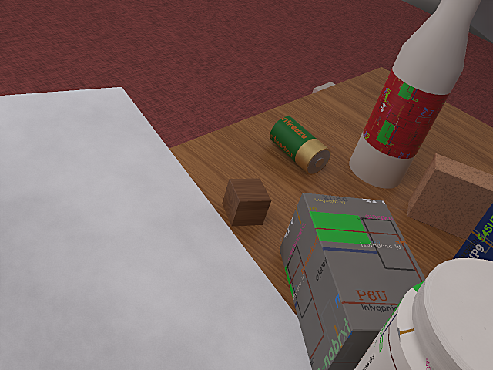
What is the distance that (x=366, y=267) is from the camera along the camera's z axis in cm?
34.3

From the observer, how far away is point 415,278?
347 millimetres

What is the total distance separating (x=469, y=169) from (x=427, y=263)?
0.335 ft

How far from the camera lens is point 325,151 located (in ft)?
1.690

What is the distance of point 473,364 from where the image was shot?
18.2cm

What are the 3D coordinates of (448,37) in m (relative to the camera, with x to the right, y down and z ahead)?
(0.178, -0.130, 0.452)

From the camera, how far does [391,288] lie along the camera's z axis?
333 millimetres

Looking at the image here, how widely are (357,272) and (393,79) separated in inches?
9.14

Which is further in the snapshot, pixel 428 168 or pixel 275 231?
pixel 428 168

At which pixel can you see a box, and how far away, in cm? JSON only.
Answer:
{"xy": [345, 274], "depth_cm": 33.3}

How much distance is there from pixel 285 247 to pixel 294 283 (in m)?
0.036

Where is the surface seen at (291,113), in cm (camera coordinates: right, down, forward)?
(5.5, -8.6, 62.2)

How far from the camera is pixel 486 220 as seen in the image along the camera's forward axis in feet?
1.223

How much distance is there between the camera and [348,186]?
0.529 m

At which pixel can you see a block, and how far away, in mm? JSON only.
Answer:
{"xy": [246, 202], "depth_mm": 423}

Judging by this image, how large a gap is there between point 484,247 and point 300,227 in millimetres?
136

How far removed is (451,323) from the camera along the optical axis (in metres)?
0.196

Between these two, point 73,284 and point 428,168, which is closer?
point 73,284
